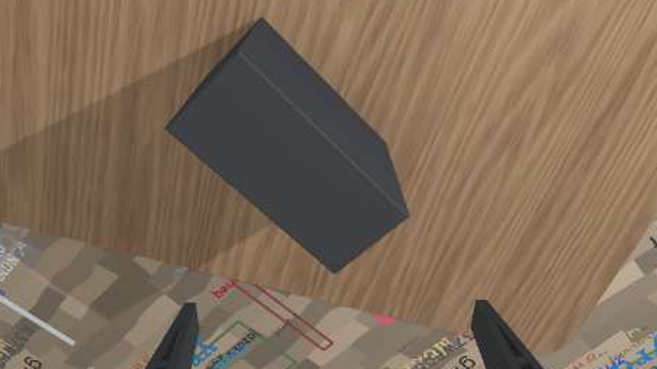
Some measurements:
Which is the closer of the two, the surface at (x=12, y=56) or the box at pixel (x=293, y=149)? Answer in a sentence.
Answer:
In the depth comparison of the surface at (x=12, y=56) and the box at pixel (x=293, y=149), the closer one is the box at pixel (x=293, y=149).
How far into the scene is the surface at (x=121, y=103), counting from the camera? No need to be exact. Answer in a sentence.
Answer:
Along the camera's viewing axis, the surface at (x=121, y=103) is 28 centimeters out.
depth from camera for the surface at (x=200, y=107)
No need to be exact. Answer in a sentence.
Answer:
From the lens, the surface at (x=200, y=107) is about 19 centimeters away.
Could you work out the distance between the surface at (x=12, y=56) and the box at pixel (x=293, y=149)? No need to be exact. Answer in a sentence.
Answer:
A string stretched from the surface at (x=12, y=56) to the box at pixel (x=293, y=149) would measure 18 centimeters.
How much distance separates the camera from the surface at (x=90, y=189)? No need to be exact. Answer in a sentence.
Answer:
Relative to the camera, the surface at (x=90, y=189) sits at a depth of 31 centimeters.
What's the distance from my viewpoint to the surface at (x=356, y=176)? No need to be exact. Answer in a sentence.
Answer:
The surface at (x=356, y=176) is at a depth of 21 centimeters.
